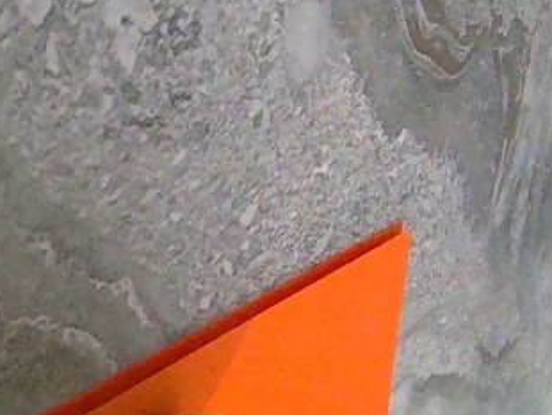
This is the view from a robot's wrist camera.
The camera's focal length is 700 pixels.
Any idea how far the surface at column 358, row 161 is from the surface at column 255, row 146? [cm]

About 3.0 centimeters.

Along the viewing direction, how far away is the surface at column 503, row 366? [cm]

About 22.6 centimeters.

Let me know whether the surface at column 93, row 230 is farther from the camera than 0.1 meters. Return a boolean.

False

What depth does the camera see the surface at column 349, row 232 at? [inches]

About 5.0 inches.

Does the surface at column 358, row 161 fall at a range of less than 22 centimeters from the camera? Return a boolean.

True

